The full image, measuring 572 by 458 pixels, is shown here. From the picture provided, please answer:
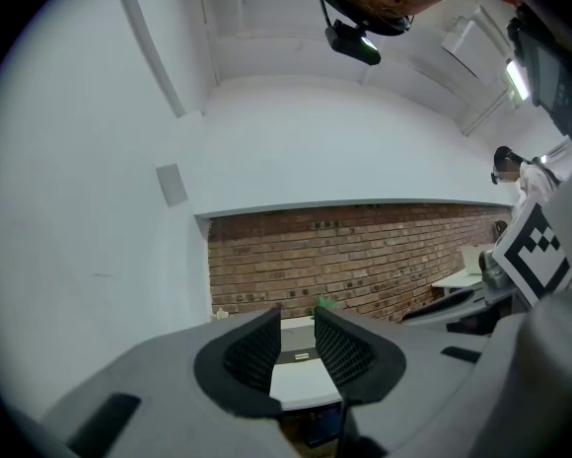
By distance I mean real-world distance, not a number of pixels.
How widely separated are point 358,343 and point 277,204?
2.707ft

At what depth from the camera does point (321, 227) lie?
972 millimetres

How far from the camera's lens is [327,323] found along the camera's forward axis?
0.280 ft

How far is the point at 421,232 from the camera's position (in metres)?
0.972

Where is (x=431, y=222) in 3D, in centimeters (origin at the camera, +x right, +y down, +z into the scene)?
(131.1, -7.6, 100.0)

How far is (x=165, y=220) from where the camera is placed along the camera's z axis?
74.7cm

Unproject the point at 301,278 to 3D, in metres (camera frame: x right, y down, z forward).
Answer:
(0.092, 0.307, 0.879)

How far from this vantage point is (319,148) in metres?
0.970

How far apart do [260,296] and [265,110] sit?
1436 mm

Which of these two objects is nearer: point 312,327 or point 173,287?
point 312,327

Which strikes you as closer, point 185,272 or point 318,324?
point 318,324

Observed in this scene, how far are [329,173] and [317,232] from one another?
399 mm

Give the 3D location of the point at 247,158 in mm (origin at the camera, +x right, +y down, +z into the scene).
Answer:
(-260, -467, 931)

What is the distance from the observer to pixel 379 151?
39.33 inches

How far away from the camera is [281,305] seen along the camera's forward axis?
0.832 meters

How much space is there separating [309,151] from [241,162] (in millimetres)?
462

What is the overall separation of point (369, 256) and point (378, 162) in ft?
2.344

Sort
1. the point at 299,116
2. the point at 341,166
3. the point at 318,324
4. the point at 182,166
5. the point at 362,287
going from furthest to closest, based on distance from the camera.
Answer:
the point at 299,116
the point at 341,166
the point at 362,287
the point at 182,166
the point at 318,324

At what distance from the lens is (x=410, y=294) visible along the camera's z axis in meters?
0.835

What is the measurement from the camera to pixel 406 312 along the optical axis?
799 millimetres

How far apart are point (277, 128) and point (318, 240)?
878mm

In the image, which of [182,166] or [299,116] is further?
[299,116]

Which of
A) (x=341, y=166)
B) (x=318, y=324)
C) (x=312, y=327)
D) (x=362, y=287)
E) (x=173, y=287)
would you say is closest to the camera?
(x=318, y=324)
